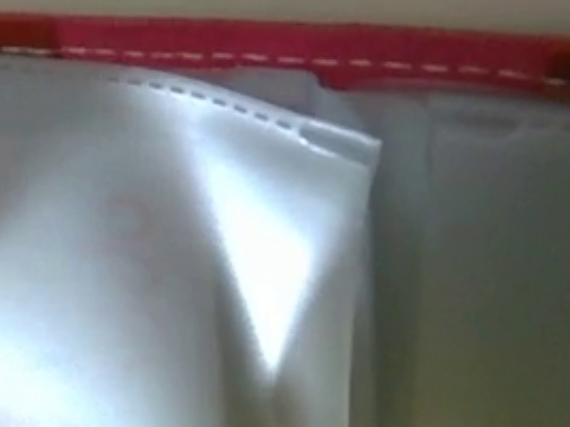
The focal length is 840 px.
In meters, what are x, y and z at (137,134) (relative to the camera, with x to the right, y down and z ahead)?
(-0.014, -0.007, 0.076)

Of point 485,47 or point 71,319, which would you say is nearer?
point 485,47

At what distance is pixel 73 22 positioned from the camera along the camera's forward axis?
0.255 feet

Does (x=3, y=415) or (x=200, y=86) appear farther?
(x=3, y=415)

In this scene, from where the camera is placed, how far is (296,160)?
0.233 feet

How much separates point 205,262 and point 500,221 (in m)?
0.03

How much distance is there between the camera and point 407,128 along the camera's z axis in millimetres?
69

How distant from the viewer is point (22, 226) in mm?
86

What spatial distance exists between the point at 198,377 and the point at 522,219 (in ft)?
0.12

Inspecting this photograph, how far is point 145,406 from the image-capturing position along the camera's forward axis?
0.293 feet

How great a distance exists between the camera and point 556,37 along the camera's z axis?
64 millimetres

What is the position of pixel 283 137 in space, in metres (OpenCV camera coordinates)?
(0.000, -0.006, 0.071)

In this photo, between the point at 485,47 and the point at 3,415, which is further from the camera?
the point at 3,415

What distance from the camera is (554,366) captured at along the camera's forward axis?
74 mm

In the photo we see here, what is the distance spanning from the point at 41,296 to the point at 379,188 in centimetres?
4.0

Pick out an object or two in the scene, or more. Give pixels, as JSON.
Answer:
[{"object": "clear pocket", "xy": [141, 338]}]

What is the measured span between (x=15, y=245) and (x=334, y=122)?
0.127ft

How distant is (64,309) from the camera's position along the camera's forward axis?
88mm
